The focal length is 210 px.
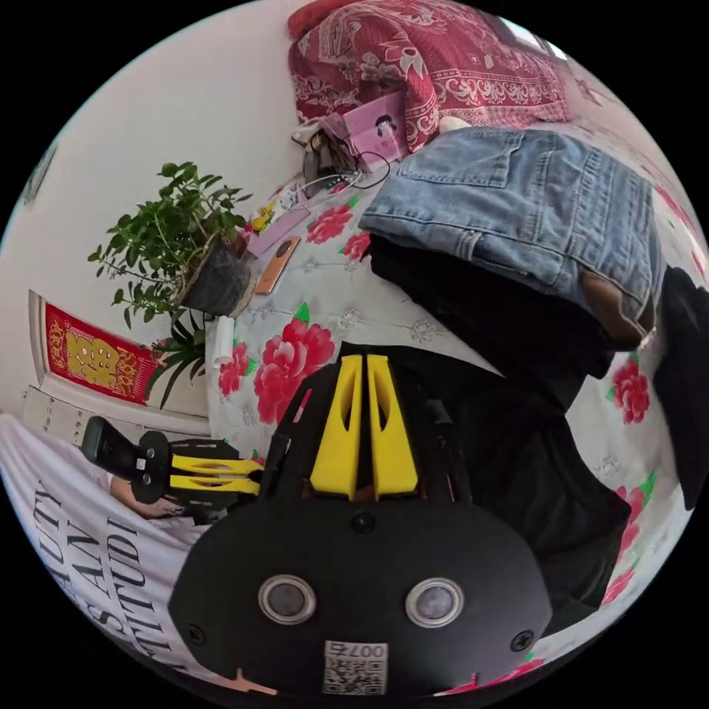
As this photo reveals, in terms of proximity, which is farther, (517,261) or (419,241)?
(419,241)

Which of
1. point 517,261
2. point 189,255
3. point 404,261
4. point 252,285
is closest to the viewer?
point 517,261

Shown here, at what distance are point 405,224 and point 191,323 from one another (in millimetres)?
1245

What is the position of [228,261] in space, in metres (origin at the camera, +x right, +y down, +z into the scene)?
(-0.371, -0.305, 0.521)

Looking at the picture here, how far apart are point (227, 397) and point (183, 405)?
197.6cm

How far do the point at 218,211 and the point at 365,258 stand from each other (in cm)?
43.4

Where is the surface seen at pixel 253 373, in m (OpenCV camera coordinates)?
(-0.241, 0.025, 0.479)

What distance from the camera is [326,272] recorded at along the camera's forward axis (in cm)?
45.0

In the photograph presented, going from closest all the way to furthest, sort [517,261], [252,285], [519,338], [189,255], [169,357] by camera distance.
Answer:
[517,261] → [519,338] → [189,255] → [252,285] → [169,357]

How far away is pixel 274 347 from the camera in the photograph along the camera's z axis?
1.520ft

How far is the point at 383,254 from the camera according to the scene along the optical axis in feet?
1.025

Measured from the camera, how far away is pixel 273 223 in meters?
0.624

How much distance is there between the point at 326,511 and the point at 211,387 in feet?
2.293

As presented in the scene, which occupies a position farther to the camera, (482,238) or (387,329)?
(387,329)

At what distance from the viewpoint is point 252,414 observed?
0.438 meters

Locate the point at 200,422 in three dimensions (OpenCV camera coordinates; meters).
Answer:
(-1.709, 0.664, 1.939)

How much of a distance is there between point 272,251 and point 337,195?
0.987 ft

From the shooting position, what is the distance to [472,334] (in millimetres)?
248

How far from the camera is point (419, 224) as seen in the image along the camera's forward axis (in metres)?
0.195

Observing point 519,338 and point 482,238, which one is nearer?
point 482,238

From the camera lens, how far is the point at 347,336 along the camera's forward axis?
362 mm

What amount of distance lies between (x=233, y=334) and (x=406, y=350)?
1.816ft

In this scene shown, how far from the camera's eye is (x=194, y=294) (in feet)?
1.577
